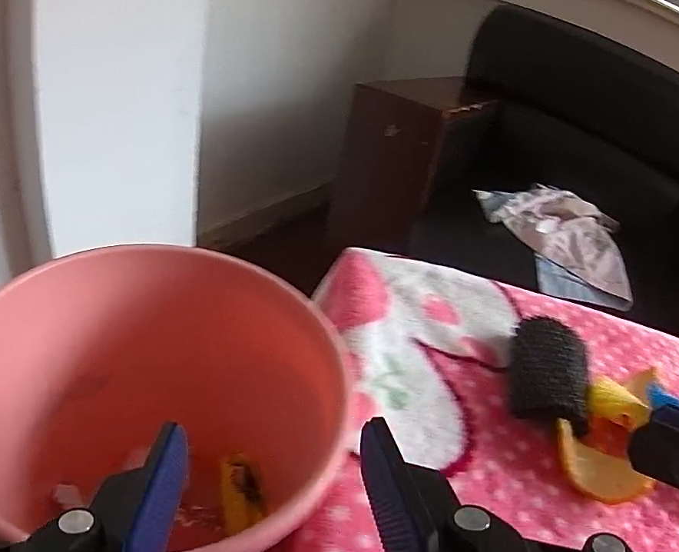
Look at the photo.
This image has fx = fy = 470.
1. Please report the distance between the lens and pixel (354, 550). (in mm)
190 mm.
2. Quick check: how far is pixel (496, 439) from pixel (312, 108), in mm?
1248 mm.
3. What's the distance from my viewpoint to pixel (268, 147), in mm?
1272 mm.
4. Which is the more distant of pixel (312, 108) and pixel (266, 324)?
Pixel (312, 108).
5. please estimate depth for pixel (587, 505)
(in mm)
240 mm.
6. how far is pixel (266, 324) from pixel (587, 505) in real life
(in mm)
241 mm.
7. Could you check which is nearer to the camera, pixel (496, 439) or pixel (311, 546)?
Pixel (311, 546).
